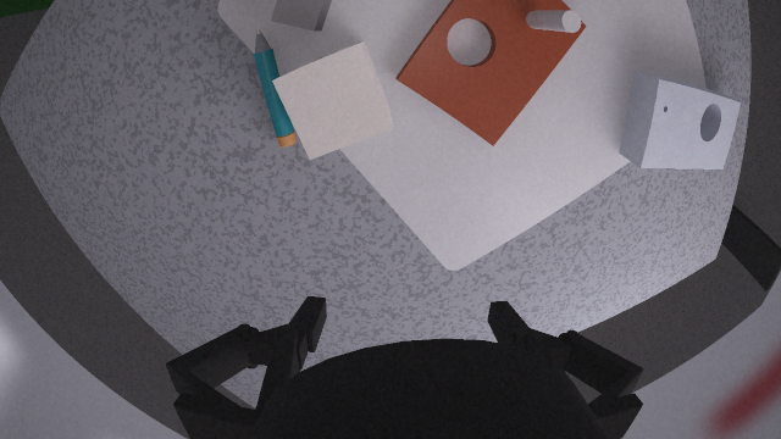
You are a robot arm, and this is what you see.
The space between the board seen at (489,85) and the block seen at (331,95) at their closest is 0.5 inches.
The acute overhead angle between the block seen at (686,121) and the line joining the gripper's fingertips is 5°.
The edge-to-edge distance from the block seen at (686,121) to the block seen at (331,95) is 8.5 inches.
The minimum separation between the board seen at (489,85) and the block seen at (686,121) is 2.8 inches.
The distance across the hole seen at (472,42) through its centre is 1.4 inches.
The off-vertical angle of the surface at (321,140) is 90°.
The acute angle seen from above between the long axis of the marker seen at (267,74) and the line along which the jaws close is 79°.
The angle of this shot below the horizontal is 56°.
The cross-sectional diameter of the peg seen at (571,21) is 0.5 inches.
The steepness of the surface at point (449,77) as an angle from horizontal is 0°.
